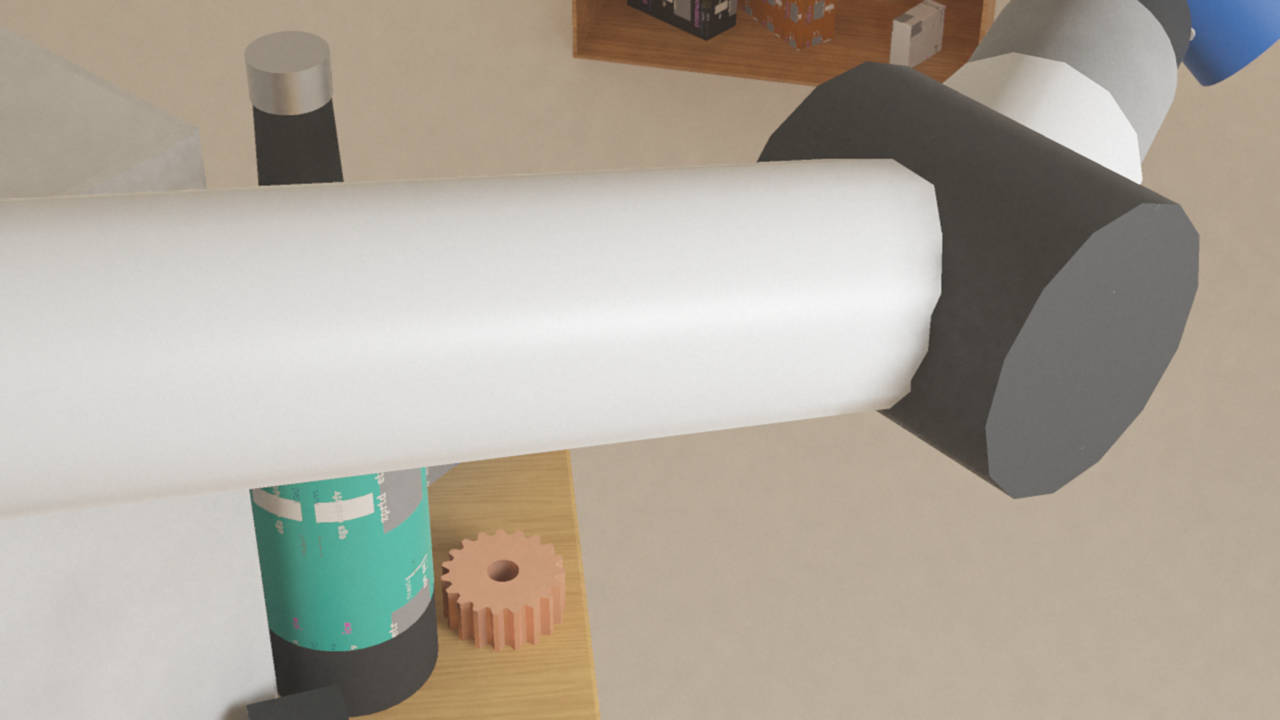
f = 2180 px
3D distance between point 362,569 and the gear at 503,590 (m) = 0.1
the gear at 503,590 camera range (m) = 1.0
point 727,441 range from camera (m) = 2.3
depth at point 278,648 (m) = 0.9
